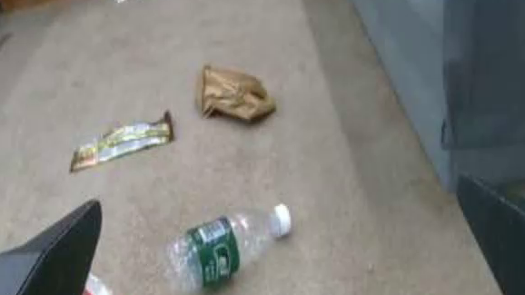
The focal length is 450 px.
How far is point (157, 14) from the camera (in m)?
1.369
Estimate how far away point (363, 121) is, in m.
0.797
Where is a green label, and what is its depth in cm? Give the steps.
Position in the image: (213, 238)
Endpoints: (199, 257), (237, 246)
Apparent span = √((237 - 199)² + (257 - 246)²) = 40 px
Actual span ≈ 5.0 cm
Distance from the camera = focal length · actual span / apparent span = 450 · 5.0 / 40 = 56.2 cm
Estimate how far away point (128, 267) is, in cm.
65.4
